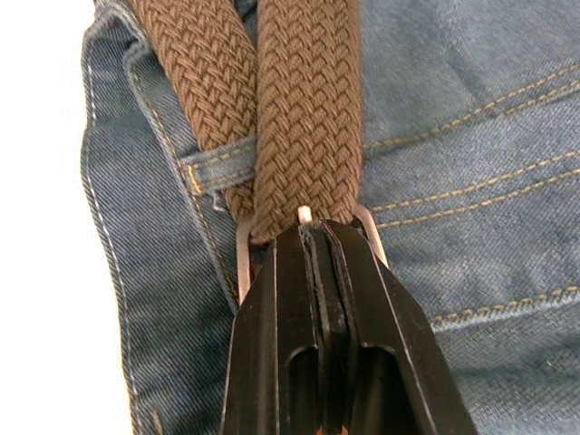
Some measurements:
### how far away is the spot at (x=478, y=366) from the camera in this shot
3.8 in.

### Estimate the distance from the camera to the spot at (x=187, y=231).
4.6 in.

### Along the viewing direction, how far away is the spot at (x=174, y=134)?
4.6 in.

### From this vantage point, how far off is the spot at (x=507, y=313)?
3.9 in.

### How far are the spot at (x=99, y=39) and the spot at (x=507, y=313) from each other?
6.5 in.

### Tell me how far into the scene the spot at (x=269, y=102) sits, measured from the camera.
4.0 in.

### how about the spot at (x=99, y=39), is it farther than 3 in from the camera
Yes.

### In this image, is the spot at (x=548, y=150) over 3.6 in away from the camera?
Yes.

